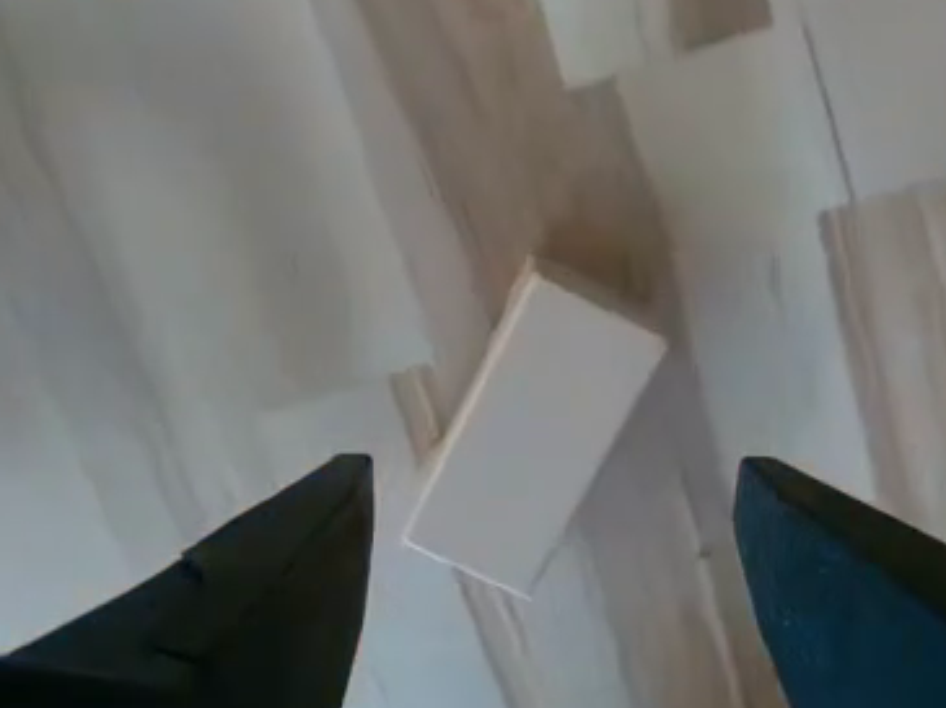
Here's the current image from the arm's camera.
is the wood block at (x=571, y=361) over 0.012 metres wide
yes
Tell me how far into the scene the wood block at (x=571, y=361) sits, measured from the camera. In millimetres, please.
It's 160 millimetres away.
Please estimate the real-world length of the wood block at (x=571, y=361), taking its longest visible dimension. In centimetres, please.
It measures roughly 6.2 centimetres.
